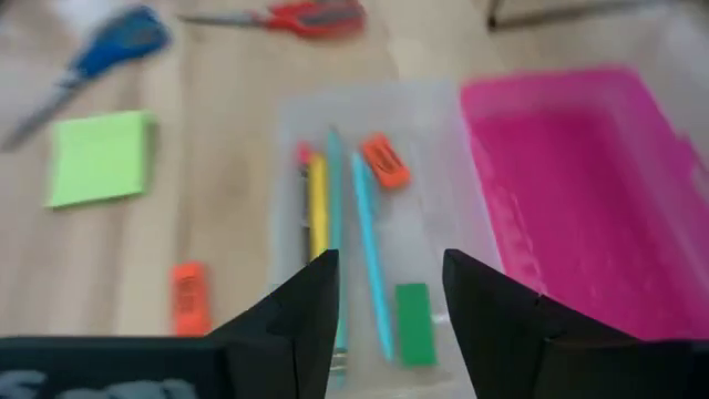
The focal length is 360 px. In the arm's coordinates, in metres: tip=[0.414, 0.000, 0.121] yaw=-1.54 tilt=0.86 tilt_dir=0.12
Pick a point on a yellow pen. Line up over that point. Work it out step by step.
Yellow pen: at (318, 165)
Spot straight below the gripper: (392, 328)
Error right in the picture ~ -0.051 m
Error up in the picture ~ 0.116 m
Picture right, in the arm's axes = (cos(yaw), sin(yaw)) = (cos(-1.54), sin(-1.54)) = (0.031, -1.000)
Picture up, in the arm's axes = (-sin(yaw), cos(yaw)) = (1.000, 0.031)
Move = error right * picture right + error up * picture up = -0.051 * (0.031, -1.000) + 0.116 * (1.000, 0.031) = (0.114, 0.055) m
Target = tip + move = (0.414, 0.000) + (0.114, 0.055) = (0.528, 0.055) m
Length of the move = sqrt(0.114**2 + 0.055**2) = 0.127 m
Lined up before the move (within 0.02 m)? 0.127 >= 0.02, so no
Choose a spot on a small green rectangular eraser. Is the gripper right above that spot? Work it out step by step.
Small green rectangular eraser: at (417, 347)
Spot straight below the gripper: (392, 328)
Error right in the picture ~ 0.014 m
Error up in the picture ~ -0.011 m
Picture right, in the arm's axes = (cos(yaw), sin(yaw)) = (cos(-1.54), sin(-1.54)) = (0.031, -1.000)
Picture up, in the arm's axes = (-sin(yaw), cos(yaw)) = (1.000, 0.031)
Move = error right * picture right + error up * picture up = 0.014 * (0.031, -1.000) + (-0.011) * (1.000, 0.031) = (-0.011, -0.014) m
Target = tip + move = (0.414, 0.000) + (-0.011, -0.014) = (0.403, -0.014) m
Length of the move = sqrt((-0.011)**2 + (-0.014)**2) = 0.018 m
Lined up (within 0.02 m)? 0.018 < 0.02, so yes
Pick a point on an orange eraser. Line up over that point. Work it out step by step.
Orange eraser: at (390, 170)
Spot straight below the gripper: (392, 328)
Error right in the picture ~ 0.002 m
Error up in the picture ~ 0.111 m
Picture right, in the arm's axes = (cos(yaw), sin(yaw)) = (cos(-1.54), sin(-1.54)) = (0.031, -1.000)
Picture up, in the arm's axes = (-sin(yaw), cos(yaw)) = (1.000, 0.031)
Move = error right * picture right + error up * picture up = 0.002 * (0.031, -1.000) + 0.111 * (1.000, 0.031) = (0.111, 0.001) m
Target = tip + move = (0.414, 0.000) + (0.111, 0.001) = (0.525, 0.001) m
Length of the move = sqrt(0.111**2 + 0.001**2) = 0.111 m
Lined up before the move (within 0.02 m)? 0.111 >= 0.02, so no
